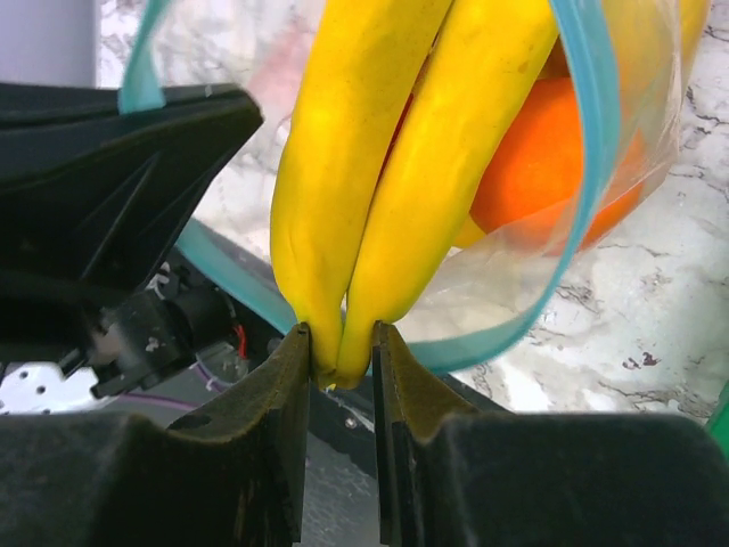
Ranking the point at <152, 235> and the point at <665, 352> by distance from the camera, which comes out farther?

The point at <665, 352>.

Ranking the point at <229, 22> and the point at <76, 132> by distance from the camera, which comes out farther?

The point at <229, 22>.

Ranking the point at <549, 342> and the point at <557, 421> by distance from the camera, which comes out farther?

The point at <549, 342>.

Range to the point at <362, 440>?

439 millimetres, roughly.

What distance is there between the point at <229, 22> and the point at <152, 235>?

302 millimetres or so.

how far apart the point at <362, 440> and the point at <557, 421>

Around 434 millimetres, point to point.

